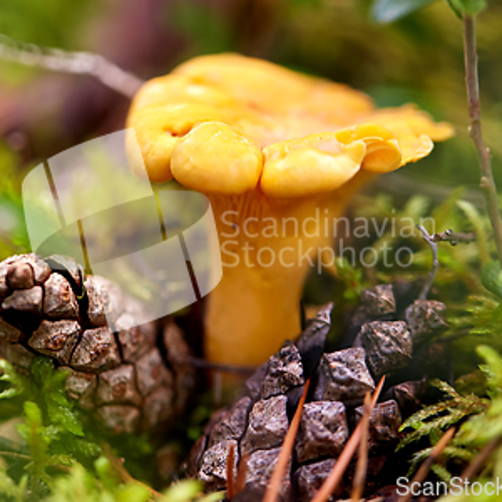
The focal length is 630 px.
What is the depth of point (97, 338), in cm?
9.9
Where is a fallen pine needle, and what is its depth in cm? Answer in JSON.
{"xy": [230, 474], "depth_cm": 8.9}
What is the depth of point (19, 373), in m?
0.100
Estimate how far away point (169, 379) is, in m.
0.112
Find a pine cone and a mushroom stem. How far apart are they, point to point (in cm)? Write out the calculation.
Pine cone: pixel (323, 400), depth: about 9.4 cm
Mushroom stem: pixel (265, 270), depth: about 11.3 cm
Offset across the image: about 1.9 cm
Depth offset = 11.3 - 9.4 = 1.9 cm
Distance = sqrt(offset across the image^2 + depth offset^2) = sqrt(1.9^2 + 1.9^2) = 2.7 cm
